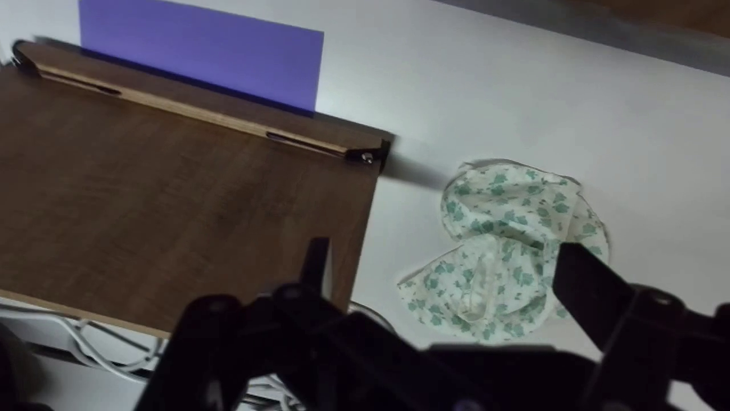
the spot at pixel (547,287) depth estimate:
444 millimeters
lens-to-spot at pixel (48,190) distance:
330 millimeters
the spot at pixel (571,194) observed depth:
460 millimeters
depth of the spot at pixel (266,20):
436 millimeters
